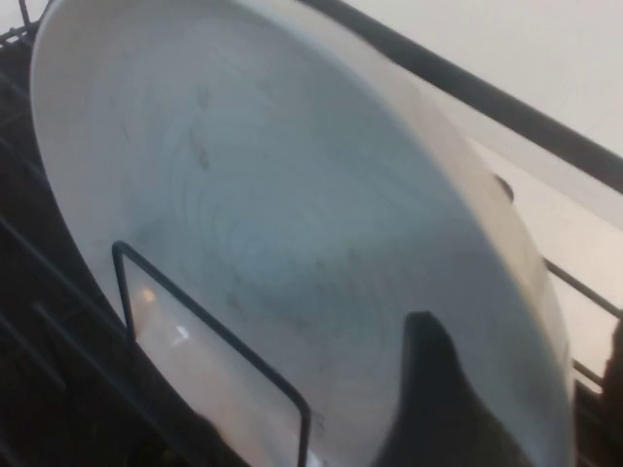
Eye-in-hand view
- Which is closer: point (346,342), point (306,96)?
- Point (306,96)
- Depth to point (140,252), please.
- About 21.8 cm
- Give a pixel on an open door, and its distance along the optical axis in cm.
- Not visible
